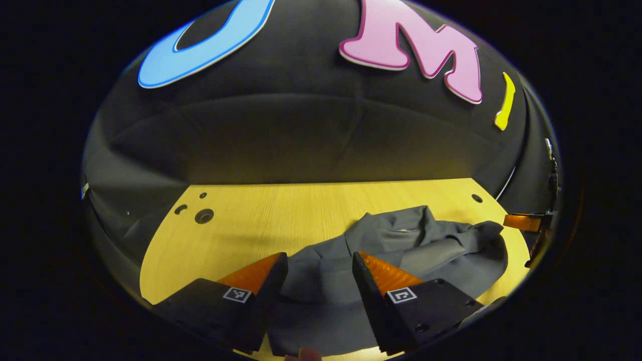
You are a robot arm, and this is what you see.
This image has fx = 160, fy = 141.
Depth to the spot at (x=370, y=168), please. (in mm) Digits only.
359
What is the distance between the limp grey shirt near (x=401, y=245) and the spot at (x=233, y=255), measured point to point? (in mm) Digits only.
317
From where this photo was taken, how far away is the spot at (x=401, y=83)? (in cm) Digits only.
18.8
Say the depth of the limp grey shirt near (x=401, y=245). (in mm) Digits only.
263
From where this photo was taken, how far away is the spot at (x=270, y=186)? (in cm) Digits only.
39.9
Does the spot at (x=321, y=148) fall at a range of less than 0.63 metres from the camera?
Yes.
